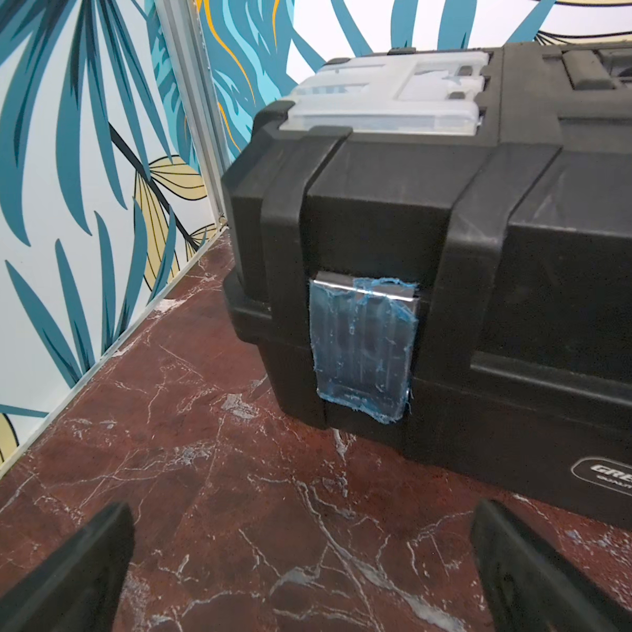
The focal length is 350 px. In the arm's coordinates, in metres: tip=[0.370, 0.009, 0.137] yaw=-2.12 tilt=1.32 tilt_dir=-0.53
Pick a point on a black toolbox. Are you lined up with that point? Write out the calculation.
Black toolbox: pixel (616, 274)
Where the gripper would land if lowered vertically: (313, 624)
Error right in the image ≈ 0.097 m
Error up in the image ≈ 0.050 m
Image right, in the arm's axes = (cos(yaw), sin(yaw)) = (cos(-2.12), sin(-2.12)) = (-0.522, -0.853)
Image up, in the arm's axes = (-sin(yaw), cos(yaw)) = (0.853, -0.522)
Move = error right × image right + error up × image up = 0.097 × (-0.522, -0.853) + 0.050 × (0.853, -0.522) = (-0.008, -0.109) m
New position = tip + move = (0.370, 0.009) + (-0.008, -0.109) = (0.362, -0.100) m
Distance to move = √((-0.008)² + (-0.109)²) = 0.109 m
Lined up (within 0.02 m)? 0.109 ≥ 0.02, so no
